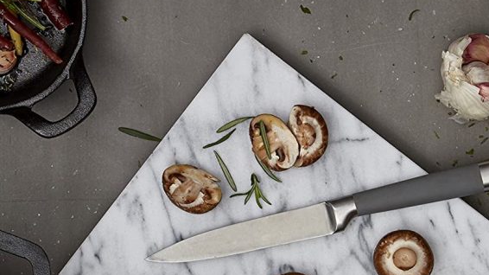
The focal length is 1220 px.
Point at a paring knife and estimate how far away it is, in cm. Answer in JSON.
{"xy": [331, 214], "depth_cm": 80.2}
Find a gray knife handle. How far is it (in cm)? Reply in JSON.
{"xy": [430, 188], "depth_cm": 79.2}
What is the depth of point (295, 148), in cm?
81.0
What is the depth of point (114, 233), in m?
0.824
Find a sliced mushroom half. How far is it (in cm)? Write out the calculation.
Pixel: (308, 134)
Endpoints: (304, 105), (312, 163)
Size in pixels = sqrt((312 - 304)^2 + (163 - 105)^2) = 59 px
True size: about 3.9 cm
Depth = focal length * true size / size in pixels = 1220 * 3.9 / 59 = 80.6 cm
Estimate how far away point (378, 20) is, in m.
0.841
